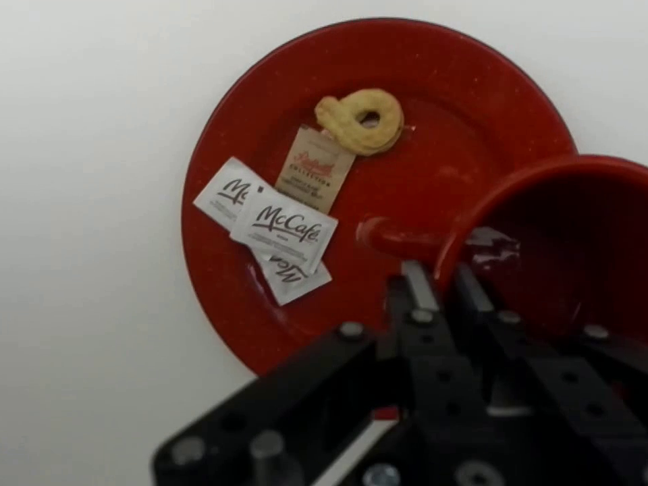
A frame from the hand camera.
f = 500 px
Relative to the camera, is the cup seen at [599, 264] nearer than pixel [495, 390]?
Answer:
No.
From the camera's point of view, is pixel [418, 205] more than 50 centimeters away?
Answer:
No.
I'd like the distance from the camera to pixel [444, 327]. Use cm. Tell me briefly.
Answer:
12.4 centimeters.
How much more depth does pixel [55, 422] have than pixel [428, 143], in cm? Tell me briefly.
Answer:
9.4 centimeters, approximately.
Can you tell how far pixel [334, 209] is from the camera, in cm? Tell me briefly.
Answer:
Around 33.4 centimeters.
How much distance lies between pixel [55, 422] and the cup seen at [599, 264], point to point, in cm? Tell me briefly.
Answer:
Approximately 41.3 centimeters.
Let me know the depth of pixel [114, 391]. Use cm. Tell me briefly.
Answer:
39.4 centimeters.
